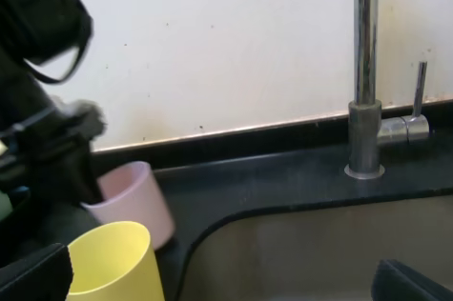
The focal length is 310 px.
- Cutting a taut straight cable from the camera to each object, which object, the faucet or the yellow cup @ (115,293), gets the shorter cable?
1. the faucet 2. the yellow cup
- 2.
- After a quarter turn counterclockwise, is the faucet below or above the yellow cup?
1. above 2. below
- 1.
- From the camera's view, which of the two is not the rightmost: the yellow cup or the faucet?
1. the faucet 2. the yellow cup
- 2.
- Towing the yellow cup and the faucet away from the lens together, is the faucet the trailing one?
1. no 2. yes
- 1.
